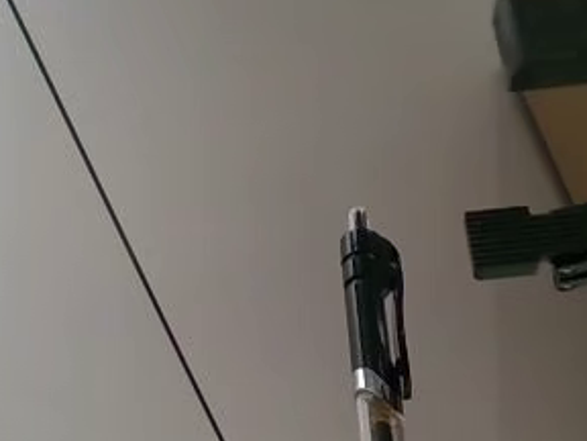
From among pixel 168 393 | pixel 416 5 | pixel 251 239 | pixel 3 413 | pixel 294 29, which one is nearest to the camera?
pixel 3 413

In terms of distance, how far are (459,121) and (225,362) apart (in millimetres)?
423

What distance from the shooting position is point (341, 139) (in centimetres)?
76.0

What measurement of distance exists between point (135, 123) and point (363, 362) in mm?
470

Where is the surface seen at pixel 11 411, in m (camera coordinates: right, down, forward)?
(-0.173, 0.118, 0.500)

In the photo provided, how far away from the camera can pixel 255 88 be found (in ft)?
2.332

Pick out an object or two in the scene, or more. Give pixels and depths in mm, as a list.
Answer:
- pen [380,368]: 185 mm

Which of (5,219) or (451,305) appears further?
(451,305)

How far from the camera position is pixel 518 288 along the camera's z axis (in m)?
0.853

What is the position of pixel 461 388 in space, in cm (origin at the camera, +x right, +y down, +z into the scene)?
(16.2, 16.2, 75.4)

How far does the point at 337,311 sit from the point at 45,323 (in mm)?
254

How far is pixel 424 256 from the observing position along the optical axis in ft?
2.580

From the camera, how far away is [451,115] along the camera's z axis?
2.874 ft

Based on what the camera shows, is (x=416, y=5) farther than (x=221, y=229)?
Yes

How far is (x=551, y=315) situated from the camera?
2.894 ft

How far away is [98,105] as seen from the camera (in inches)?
24.06

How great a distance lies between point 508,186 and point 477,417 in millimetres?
282

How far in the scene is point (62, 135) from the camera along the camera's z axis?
58.6cm
